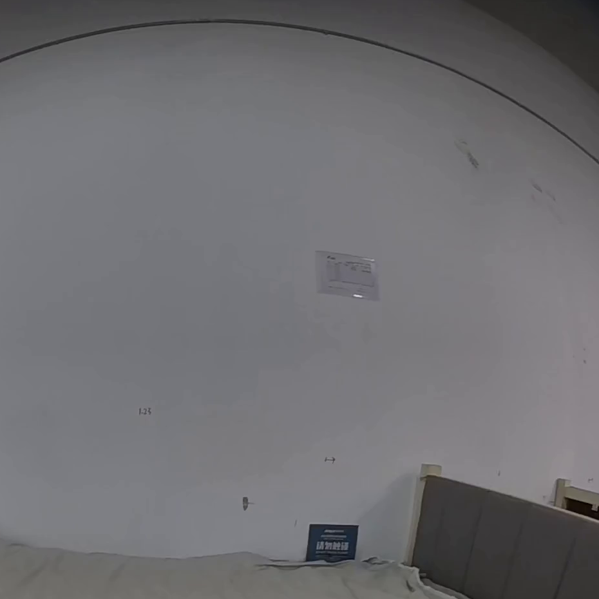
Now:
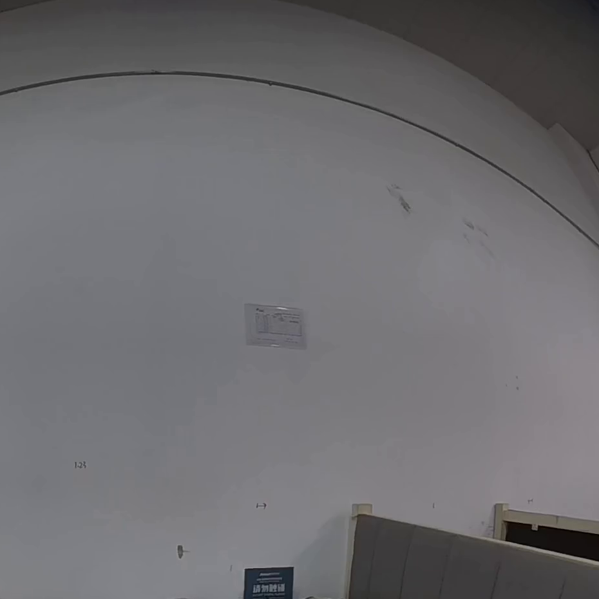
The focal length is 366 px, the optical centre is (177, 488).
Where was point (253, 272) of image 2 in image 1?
[322, 220]
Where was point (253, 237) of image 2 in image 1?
[321, 185]
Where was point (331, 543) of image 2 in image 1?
[397, 504]
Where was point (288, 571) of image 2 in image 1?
[353, 529]
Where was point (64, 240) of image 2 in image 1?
[123, 185]
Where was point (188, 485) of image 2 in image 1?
[256, 436]
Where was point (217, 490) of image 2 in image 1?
[285, 442]
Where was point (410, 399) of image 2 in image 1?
[481, 361]
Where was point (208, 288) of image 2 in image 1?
[276, 234]
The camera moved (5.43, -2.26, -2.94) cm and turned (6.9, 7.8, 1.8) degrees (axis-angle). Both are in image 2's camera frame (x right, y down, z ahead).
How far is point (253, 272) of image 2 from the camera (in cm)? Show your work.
Match in image 1: (322, 220)
Lens distortion: too large to triangulate
Depth by eye ≈ 117.8 cm
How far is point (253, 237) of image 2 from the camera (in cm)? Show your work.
Match in image 1: (321, 185)
Lens distortion: too large to triangulate
Depth by eye ≈ 117.1 cm
